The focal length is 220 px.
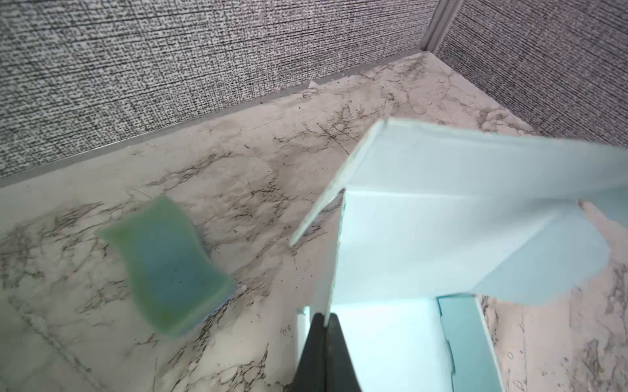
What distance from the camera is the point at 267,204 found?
262 mm

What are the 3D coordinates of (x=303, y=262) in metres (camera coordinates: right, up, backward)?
(-0.022, -0.062, -0.236)

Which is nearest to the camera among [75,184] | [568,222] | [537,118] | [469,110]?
[568,222]

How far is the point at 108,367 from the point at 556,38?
771 millimetres

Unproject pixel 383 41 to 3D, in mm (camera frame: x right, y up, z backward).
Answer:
(131, 328, -482)

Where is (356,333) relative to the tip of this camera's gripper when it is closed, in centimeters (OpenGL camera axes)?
(2.8, -5.5, -9.4)

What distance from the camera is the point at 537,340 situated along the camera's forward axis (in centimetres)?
23.6

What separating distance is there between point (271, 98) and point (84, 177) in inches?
10.04

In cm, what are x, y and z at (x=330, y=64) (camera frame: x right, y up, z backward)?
(1.3, 25.1, -43.0)

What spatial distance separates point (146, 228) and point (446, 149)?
237mm

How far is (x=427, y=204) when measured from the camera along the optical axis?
0.102m

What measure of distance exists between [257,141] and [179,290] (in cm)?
19.6

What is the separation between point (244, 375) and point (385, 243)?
163 mm

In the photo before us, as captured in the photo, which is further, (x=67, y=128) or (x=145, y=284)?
(x=67, y=128)

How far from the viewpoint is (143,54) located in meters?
0.256

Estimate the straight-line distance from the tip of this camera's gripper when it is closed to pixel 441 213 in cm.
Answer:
7.6

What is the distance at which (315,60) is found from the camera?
0.404 m

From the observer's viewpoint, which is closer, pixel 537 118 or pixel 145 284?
pixel 145 284

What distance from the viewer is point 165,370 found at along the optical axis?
17.6 centimetres

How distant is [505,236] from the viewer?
13.8cm

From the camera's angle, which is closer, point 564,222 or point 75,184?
point 564,222

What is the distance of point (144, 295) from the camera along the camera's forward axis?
0.561 ft

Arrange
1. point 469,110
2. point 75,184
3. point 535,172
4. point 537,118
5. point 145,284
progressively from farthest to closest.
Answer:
point 537,118
point 469,110
point 75,184
point 145,284
point 535,172

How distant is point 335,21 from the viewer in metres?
0.379

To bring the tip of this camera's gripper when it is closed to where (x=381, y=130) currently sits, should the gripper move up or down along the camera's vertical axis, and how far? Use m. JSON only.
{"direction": "up", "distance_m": 0.068}

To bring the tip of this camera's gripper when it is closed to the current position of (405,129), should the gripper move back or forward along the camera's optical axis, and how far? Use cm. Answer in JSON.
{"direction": "back", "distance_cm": 3.7}

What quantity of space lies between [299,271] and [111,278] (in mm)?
172
